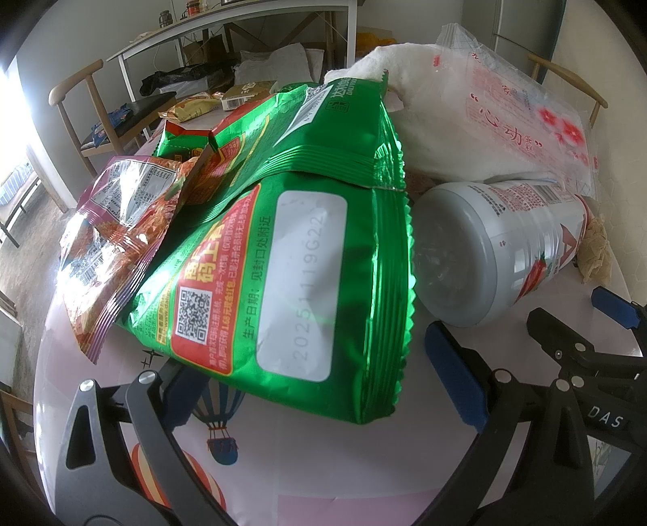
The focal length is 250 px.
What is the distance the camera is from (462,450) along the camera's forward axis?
0.10 meters

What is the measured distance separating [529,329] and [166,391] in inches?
8.83

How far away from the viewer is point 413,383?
0.12 meters

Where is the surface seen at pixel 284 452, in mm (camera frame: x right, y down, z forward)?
(-23, 106, 106)

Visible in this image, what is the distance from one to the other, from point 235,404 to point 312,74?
1539 mm

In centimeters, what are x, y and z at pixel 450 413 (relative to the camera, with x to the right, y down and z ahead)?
(7.2, 8.9, 11.1)

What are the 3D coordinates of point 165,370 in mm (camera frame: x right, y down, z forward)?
(-60, 41, 72)

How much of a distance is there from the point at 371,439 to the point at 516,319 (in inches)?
5.45

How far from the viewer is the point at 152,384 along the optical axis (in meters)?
0.06

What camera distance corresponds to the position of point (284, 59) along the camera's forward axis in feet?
3.46

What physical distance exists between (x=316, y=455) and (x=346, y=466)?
0.058 ft

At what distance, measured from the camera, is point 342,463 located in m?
0.10

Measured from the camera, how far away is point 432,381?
4.84 inches

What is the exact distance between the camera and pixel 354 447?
0.11 meters

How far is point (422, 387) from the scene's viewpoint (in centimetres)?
12.2

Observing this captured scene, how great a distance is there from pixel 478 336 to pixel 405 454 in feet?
0.31

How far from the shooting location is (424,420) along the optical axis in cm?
11.1
